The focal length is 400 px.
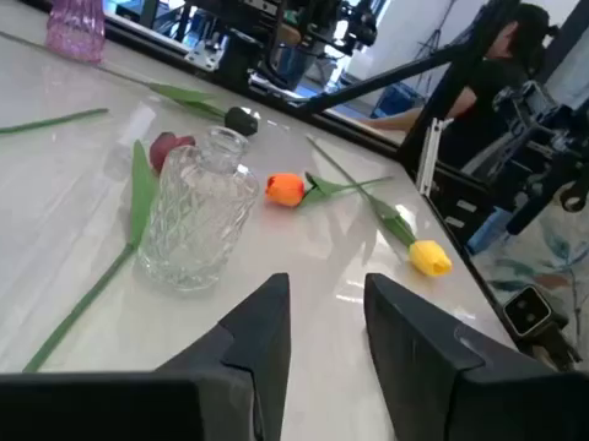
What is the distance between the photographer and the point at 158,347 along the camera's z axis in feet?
0.769

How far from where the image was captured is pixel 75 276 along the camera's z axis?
0.812ft

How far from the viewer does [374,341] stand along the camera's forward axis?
0.315 ft

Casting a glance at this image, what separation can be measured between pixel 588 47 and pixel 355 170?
2973 millimetres

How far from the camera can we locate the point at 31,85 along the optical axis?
1.339 feet

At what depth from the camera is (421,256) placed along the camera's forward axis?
0.438m

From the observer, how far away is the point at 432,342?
0.067 meters

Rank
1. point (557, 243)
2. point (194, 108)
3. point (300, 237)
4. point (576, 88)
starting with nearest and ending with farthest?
point (300, 237), point (194, 108), point (557, 243), point (576, 88)

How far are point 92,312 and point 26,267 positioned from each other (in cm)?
5.0

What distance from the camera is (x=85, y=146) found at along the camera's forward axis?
1.199 ft

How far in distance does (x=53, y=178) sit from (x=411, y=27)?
4482mm

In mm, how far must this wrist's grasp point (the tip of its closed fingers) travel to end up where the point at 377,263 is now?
331

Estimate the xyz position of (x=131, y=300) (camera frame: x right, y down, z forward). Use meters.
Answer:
(-0.104, 0.051, 0.253)

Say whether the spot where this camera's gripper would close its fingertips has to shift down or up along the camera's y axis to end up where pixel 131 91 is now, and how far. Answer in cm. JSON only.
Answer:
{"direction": "up", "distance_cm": 18.7}

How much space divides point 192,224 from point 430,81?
608 mm

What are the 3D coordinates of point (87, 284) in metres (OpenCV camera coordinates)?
(-0.130, 0.040, 0.247)

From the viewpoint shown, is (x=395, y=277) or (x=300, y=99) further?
(x=300, y=99)

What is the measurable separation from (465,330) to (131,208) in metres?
0.294

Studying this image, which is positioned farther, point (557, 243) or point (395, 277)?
point (557, 243)

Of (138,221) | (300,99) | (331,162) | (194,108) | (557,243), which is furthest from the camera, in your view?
(557,243)

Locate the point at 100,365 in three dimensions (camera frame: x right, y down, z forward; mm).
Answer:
(-104, 78, 210)

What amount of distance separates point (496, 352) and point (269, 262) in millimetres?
291

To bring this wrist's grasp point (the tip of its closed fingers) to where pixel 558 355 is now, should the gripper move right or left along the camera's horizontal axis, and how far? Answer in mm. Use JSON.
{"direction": "right", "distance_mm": 251}

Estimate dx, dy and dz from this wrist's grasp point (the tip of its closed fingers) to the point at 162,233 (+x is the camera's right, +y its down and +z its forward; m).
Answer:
(-0.094, -0.012, 0.146)

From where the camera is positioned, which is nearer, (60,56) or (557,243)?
(60,56)

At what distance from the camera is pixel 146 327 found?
0.792 feet

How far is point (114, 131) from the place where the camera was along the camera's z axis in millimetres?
409
